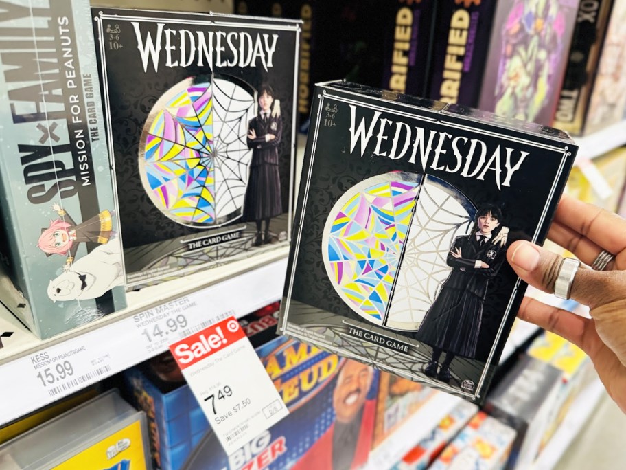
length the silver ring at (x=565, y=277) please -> Approximately 23 millimetres.
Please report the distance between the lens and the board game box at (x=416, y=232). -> Approximately 382 millimetres.
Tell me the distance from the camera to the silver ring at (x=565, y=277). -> Approximately 383 millimetres.
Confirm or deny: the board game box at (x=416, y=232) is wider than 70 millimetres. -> Yes.
